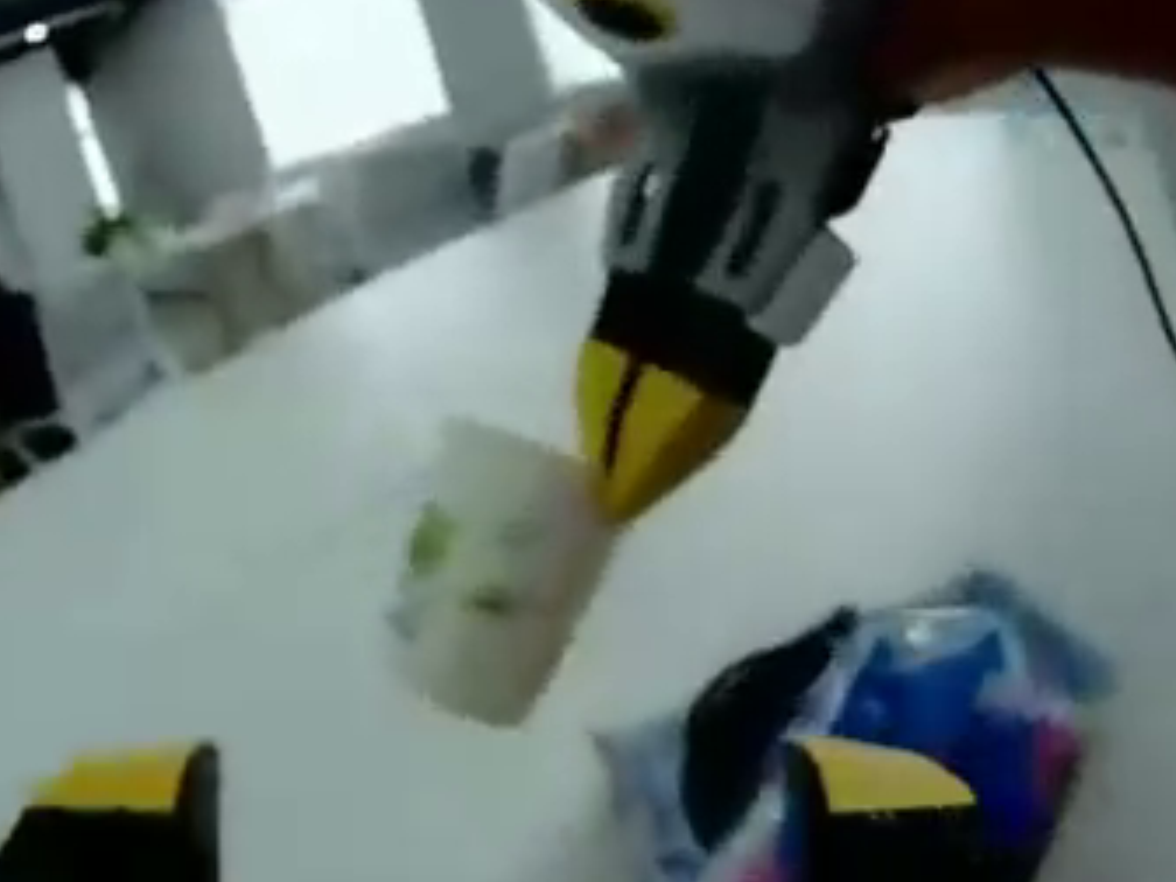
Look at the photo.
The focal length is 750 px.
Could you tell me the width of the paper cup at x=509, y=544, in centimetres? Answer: 5.4 cm
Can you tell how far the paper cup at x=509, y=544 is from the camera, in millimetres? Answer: 202 mm
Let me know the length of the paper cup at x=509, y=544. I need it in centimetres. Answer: 8.0 cm
